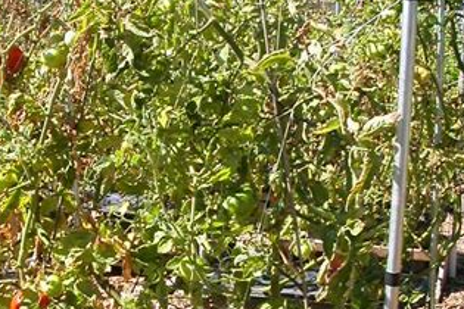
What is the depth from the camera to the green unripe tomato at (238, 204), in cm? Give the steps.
Edge pixels: (223, 207), (252, 191)
Physical size across the line of sight ≈ 6.3 cm
Size in pixels = √((252 - 223)² + (207 - 191)²) = 33 px
Focal length ≈ 1060 px
Depth = focal length · physical size / size in pixels = 1060 · 6.3 / 33 = 202.4 cm
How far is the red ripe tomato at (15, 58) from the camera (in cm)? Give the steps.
Edge pixels: (16, 45), (12, 76)
Physical size across the line of sight ≈ 6.2 cm
Size in pixels = √((16 - 12)² + (76 - 45)²) = 31 px
Depth = focal length · physical size / size in pixels = 1060 · 6.2 / 31 = 212.0 cm
